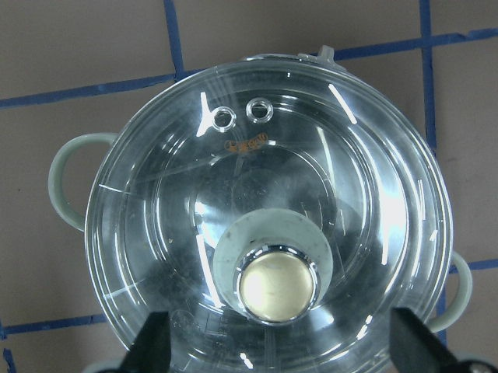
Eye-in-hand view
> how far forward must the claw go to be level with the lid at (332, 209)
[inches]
Around 5.7 inches
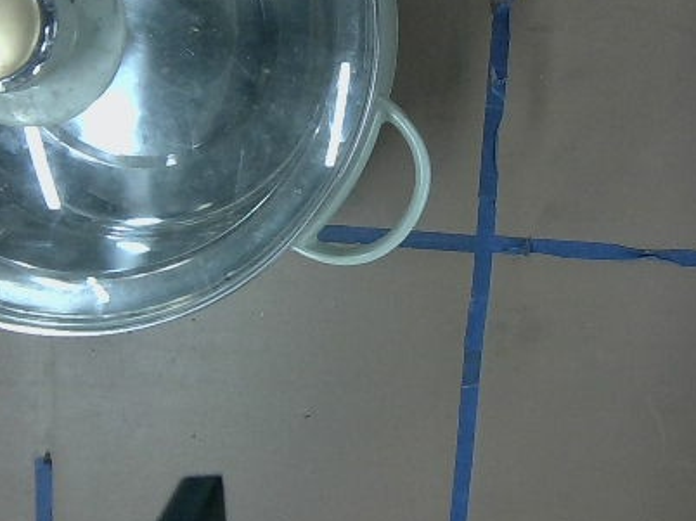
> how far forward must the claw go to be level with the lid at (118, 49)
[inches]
Around 4.7 inches
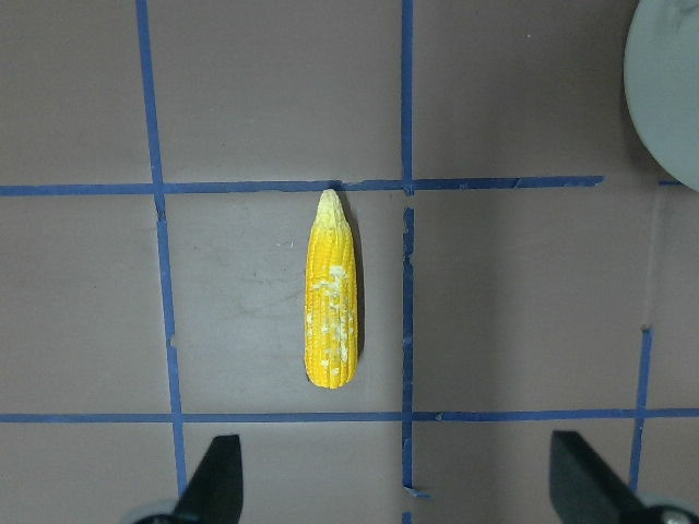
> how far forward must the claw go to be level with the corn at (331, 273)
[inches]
Around 11.7 inches
